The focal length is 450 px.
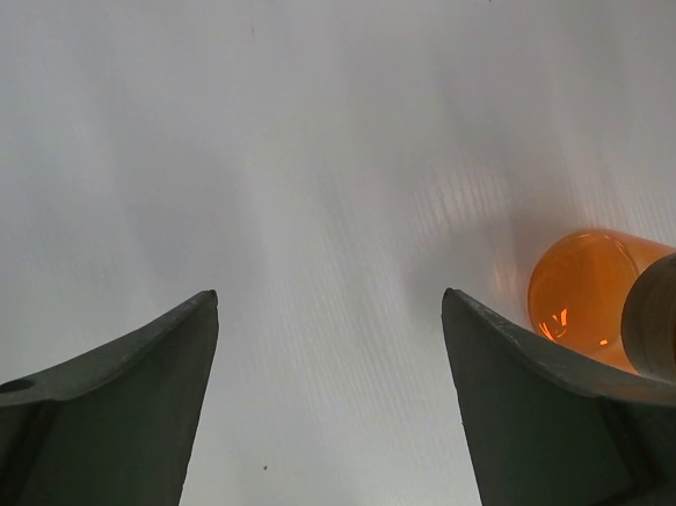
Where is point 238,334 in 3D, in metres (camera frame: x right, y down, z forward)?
(-0.059, 0.048, 0.267)

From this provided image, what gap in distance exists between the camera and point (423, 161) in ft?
0.90

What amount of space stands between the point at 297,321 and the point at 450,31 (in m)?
0.20

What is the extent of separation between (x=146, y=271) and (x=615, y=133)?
1.005 ft

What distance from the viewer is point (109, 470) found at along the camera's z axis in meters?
0.08

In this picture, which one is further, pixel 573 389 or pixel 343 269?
pixel 343 269

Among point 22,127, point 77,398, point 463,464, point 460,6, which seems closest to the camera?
point 77,398

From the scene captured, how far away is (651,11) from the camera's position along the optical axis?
0.29 metres

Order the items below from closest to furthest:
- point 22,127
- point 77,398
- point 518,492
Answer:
point 77,398 → point 518,492 → point 22,127

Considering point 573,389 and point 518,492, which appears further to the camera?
point 518,492

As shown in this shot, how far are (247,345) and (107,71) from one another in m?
0.18

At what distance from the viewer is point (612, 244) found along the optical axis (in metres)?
0.28

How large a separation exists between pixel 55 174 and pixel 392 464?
0.27 metres

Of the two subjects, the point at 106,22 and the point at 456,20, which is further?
the point at 456,20

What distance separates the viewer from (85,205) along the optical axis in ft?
0.83

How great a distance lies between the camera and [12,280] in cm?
25.0

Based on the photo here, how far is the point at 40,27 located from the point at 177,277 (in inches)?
6.21

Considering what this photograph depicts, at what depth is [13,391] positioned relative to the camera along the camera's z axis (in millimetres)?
70

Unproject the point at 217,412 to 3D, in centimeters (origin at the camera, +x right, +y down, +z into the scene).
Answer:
(-7.2, 9.5, 26.9)

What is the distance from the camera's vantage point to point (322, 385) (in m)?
0.28

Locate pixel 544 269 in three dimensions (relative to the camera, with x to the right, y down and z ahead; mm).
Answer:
(132, 10, 285)

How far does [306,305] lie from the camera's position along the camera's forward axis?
271 mm

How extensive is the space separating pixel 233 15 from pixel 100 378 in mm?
239
